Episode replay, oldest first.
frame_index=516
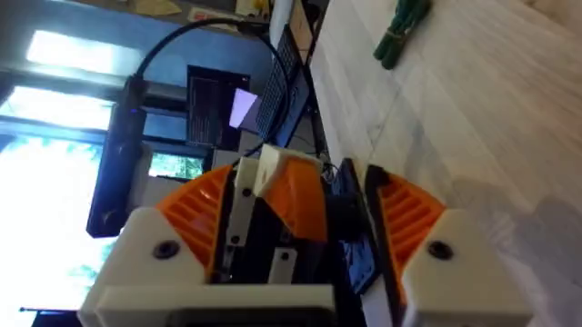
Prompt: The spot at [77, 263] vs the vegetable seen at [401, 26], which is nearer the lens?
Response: The vegetable seen at [401, 26]

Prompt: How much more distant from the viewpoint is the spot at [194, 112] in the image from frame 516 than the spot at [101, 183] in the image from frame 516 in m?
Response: Approx. 1.8 metres

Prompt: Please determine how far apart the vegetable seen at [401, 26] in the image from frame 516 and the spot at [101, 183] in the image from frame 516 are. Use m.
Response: Approx. 0.4 metres

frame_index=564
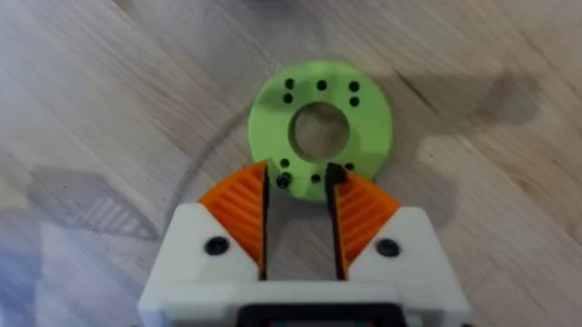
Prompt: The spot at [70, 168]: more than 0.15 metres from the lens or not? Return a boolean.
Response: True

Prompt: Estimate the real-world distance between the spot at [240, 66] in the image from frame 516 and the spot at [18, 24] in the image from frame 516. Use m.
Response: Approx. 2.0 metres

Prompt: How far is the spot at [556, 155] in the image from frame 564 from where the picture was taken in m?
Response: Approx. 0.2 metres

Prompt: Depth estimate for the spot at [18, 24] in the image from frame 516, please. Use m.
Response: Approx. 2.9 metres

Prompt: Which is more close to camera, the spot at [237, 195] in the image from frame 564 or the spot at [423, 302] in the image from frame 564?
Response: The spot at [423, 302] in the image from frame 564

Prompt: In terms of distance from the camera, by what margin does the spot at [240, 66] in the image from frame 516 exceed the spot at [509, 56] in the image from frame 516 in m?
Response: Approx. 3.0 metres

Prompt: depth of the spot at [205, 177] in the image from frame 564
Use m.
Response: Approx. 0.2 metres

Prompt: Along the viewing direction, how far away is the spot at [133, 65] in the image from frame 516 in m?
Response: Approx. 3.2 metres

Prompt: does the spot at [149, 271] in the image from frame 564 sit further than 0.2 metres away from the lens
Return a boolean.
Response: True

